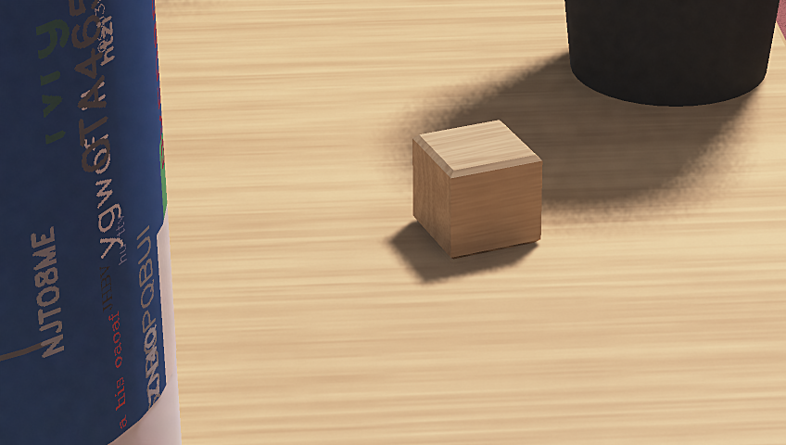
Please report the distance between the lens and the cube near 476,188. -> 20.4 inches
How far does the camera sit from the surface at 9,26? -> 13.5 inches
Please give distance of the surface at 67,366 from the surface at 159,133. -> 1.7 inches
If you measured straight from the surface at 443,159 to the cube near 476,188 with a ruler, what would you get? -> 0.4 inches
How far from the camera would you say the surface at 175,218 is? -> 21.4 inches
How far does the surface at 159,133 lie from the point of view of this shot? -> 15.3 inches
